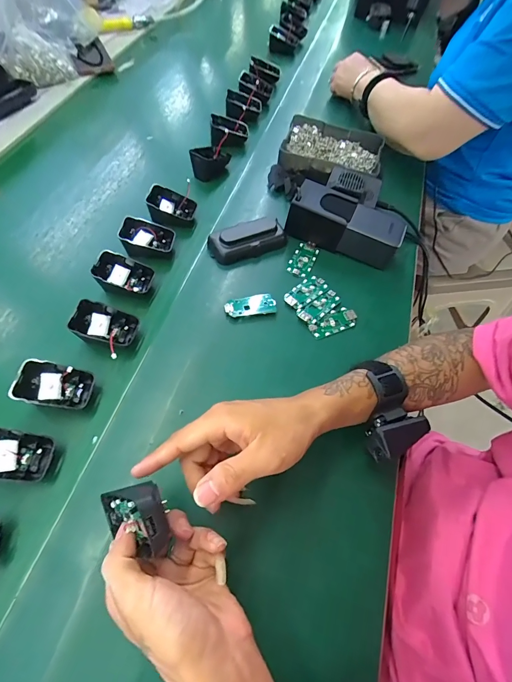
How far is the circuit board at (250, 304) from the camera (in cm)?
42.6
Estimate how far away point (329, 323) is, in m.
0.426
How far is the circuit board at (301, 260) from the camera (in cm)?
47.8
